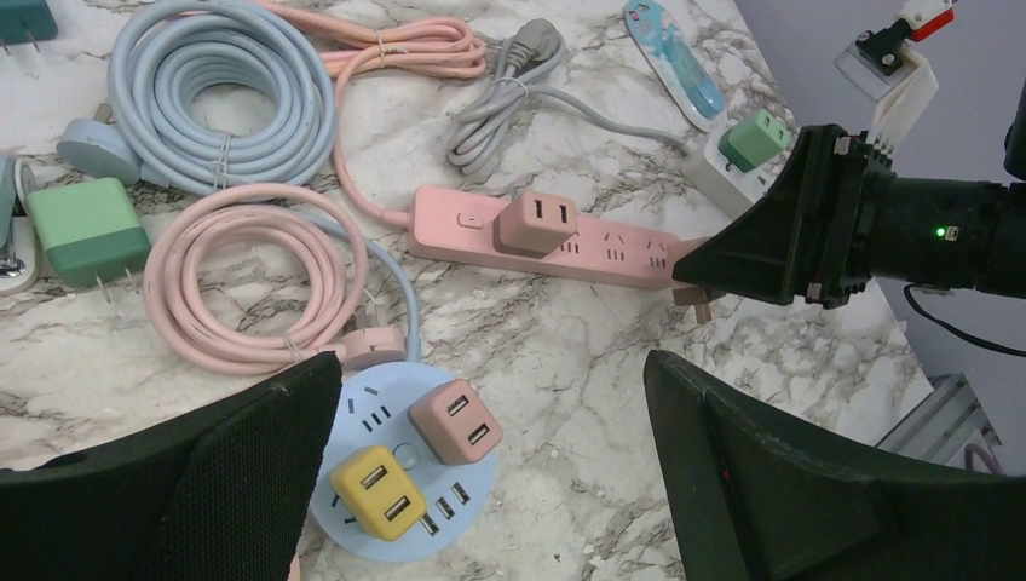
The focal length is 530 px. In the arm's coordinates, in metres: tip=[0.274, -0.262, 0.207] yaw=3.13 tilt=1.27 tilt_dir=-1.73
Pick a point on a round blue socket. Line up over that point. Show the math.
Round blue socket: pixel (382, 390)
Going straight down, the gripper lands at: (371, 425)
Error right in the image ≈ 0.005 m
Error up in the image ≈ 0.019 m
Image right, in the arm's axes = (cos(yaw), sin(yaw)) = (cos(3.13), sin(3.13)) = (-1.000, 0.012)
Image up, in the arm's axes = (-sin(yaw), cos(yaw)) = (-0.012, -1.000)
Move = error right × image right + error up × image up = 0.005 × (-1.000, 0.012) + 0.019 × (-0.012, -1.000) = (-0.005, -0.019) m
Target = tip + move = (0.274, -0.262) + (-0.005, -0.019) = (0.269, -0.281) m
Length of the move = √((-0.005)² + (-0.019)²) = 0.01965 m
Lined up to begin with (within 0.02 m)? 0.01965 < 0.02, so yes
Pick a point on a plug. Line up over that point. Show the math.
Plug: pixel (457, 426)
Going straight down, the gripper lands at: (371, 425)
Error right in the image ≈ 0.034 m
Error up in the image ≈ -0.004 m
Image right, in the arm's axes = (cos(yaw), sin(yaw)) = (cos(3.13), sin(3.13)) = (-1.000, 0.012)
Image up, in the arm's axes = (-sin(yaw), cos(yaw)) = (-0.012, -1.000)
Move = error right × image right + error up × image up = 0.034 × (-1.000, 0.012) + (-0.004) × (-0.012, -1.000) = (-0.034, 0.004) m
Target = tip + move = (0.274, -0.262) + (-0.034, 0.004) = (0.240, -0.258) m
Length of the move = √((-0.034)² + 0.004²) = 0.034 m
Lined up to begin with (within 0.02 m)? 0.034 ≥ 0.02, so no
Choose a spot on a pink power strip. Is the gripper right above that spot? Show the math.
Pink power strip: pixel (614, 253)
Going straight down, the gripper lands at: (371, 425)
Error right in the image ≈ 0.171 m
Error up in the image ≈ 0.138 m
Image right, in the arm's axes = (cos(yaw), sin(yaw)) = (cos(3.13), sin(3.13)) = (-1.000, 0.012)
Image up, in the arm's axes = (-sin(yaw), cos(yaw)) = (-0.012, -1.000)
Move = error right × image right + error up × image up = 0.171 × (-1.000, 0.012) + 0.138 × (-0.012, -1.000) = (-0.173, -0.136) m
Target = tip + move = (0.274, -0.262) + (-0.173, -0.136) = (0.101, -0.398) m
Length of the move = √((-0.173)² + (-0.136)²) = 0.220 m
Lined up (within 0.02 m)? 0.220 ≥ 0.02, so no
